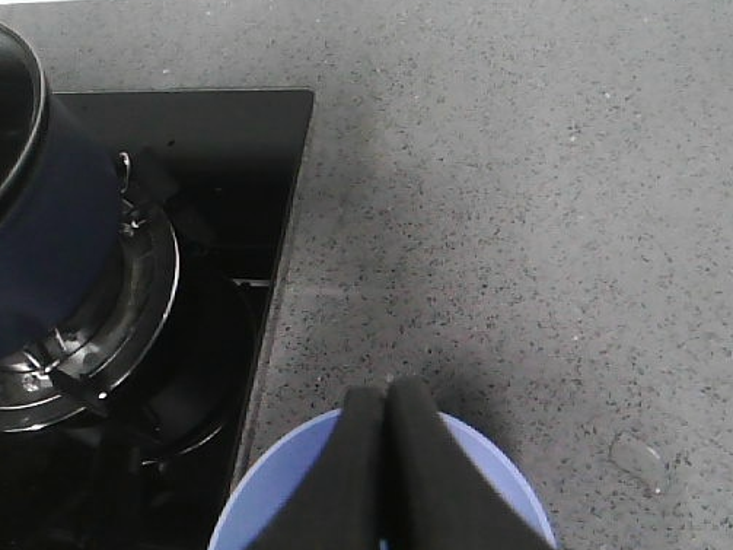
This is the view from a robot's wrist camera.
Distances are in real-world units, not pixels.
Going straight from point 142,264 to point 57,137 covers 12 cm.
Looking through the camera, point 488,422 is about 38 cm away.
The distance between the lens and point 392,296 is 43 cm.
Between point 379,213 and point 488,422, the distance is 15 cm.
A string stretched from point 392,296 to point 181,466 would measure 15 cm.
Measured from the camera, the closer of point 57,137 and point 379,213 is point 57,137.
